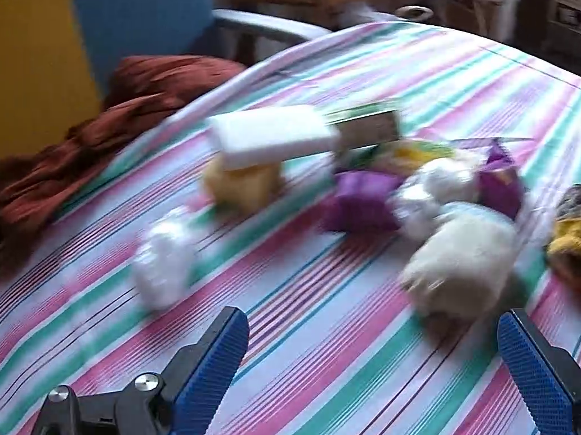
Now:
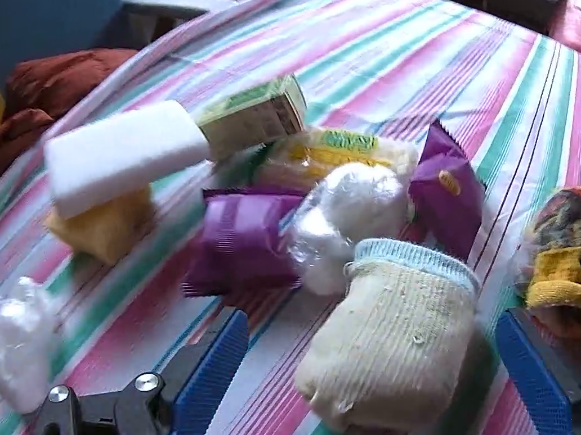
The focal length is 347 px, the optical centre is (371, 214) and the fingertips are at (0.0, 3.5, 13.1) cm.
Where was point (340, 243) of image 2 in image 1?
[431, 205]
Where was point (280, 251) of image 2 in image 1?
[388, 211]
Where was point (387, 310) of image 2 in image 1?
[462, 236]
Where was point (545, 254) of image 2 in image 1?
[561, 221]
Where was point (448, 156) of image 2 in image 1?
[503, 161]
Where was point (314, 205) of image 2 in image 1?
[415, 182]
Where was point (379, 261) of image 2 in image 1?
[458, 213]
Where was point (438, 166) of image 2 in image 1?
[496, 166]
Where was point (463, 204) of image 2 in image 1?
[510, 191]
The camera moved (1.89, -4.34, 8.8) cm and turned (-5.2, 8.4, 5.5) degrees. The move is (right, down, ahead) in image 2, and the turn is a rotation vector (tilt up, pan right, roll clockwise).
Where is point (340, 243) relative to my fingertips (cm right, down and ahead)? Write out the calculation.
Match in image 1: (431, 205)
Lens distortion: small
With the camera's turn undone = (431, 205) rotated by (5.2, -8.4, -5.5) degrees = (377, 170)
Parallax in y = 170 - 243 = -73 px
Pixels from centre = 170 - 214 = -44 px
Depth = (focal length * move down - pixels from centre * move ahead) / parallax = (347 * (-4.34) - (-44) * 8.8) / (-73) = (-1505.98 - (-387.2)) / (-73) = -1118.78 / (-73) = 15.3 cm
Right of the camera = (x - centre x) * depth / focal length = (340 - 371) * 15.3 / 347 = -1.4 cm
Down from the camera = (y - centre y) * depth / focal length = (243 - 214) * 15.3 / 347 = 1.3 cm
Offset = (right, down, depth) - fingertips = (-1.4, 1.3, 15.3) - (0.0, 3.5, 13.1) = (-1.4, -2.2, 2.2) cm
Is that point where the fingertips would close? no
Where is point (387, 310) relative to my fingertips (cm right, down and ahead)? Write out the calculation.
Match in image 1: (462, 236)
Lens distortion: small
With the camera's turn undone = (462, 236) rotated by (5.2, -8.4, -5.5) degrees = (409, 198)
Parallax in y = 198 - 310 = -112 px
Pixels from centre = 198 - 214 = -16 px
Depth = (focal length * move down - pixels from centre * move ahead) / parallax = (347 * (-4.34) - (-16) * 8.8) / (-112) = (-1505.98 - (-140.8)) / (-112) = -1365.18 / (-112) = 12.2 cm
Right of the camera = (x - centre x) * depth / focal length = (387 - 371) * 12.2 / 347 = 0.6 cm
Down from the camera = (y - centre y) * depth / focal length = (310 - 214) * 12.2 / 347 = 3.4 cm
Offset = (right, down, depth) - fingertips = (0.6, 3.4, 12.2) - (0.0, 3.5, 13.1) = (0.6, -0.1, -0.9) cm
Is that point where the fingertips would close? yes
